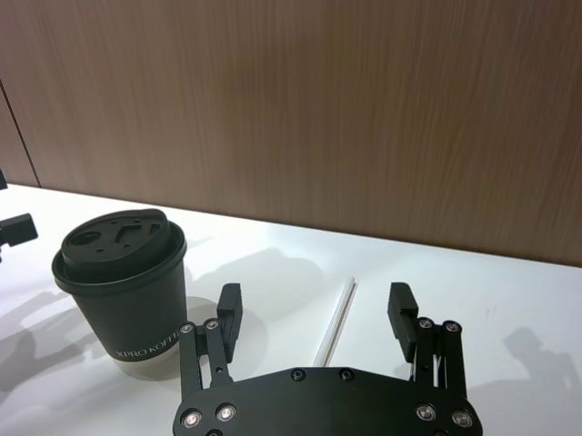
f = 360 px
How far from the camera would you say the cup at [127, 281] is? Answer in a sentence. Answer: The camera sees the cup at [127, 281] at a depth of 8.9 inches.
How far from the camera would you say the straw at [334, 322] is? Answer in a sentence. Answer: The camera sees the straw at [334, 322] at a depth of 12.6 inches.
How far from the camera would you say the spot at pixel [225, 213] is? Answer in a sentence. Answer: The camera sees the spot at pixel [225, 213] at a depth of 19.8 inches.
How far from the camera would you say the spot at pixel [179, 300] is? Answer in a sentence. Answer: The camera sees the spot at pixel [179, 300] at a depth of 10.7 inches.
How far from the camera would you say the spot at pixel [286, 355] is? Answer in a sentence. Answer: The camera sees the spot at pixel [286, 355] at a depth of 11.4 inches.
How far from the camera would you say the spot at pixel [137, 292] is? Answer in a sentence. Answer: The camera sees the spot at pixel [137, 292] at a depth of 9.1 inches.
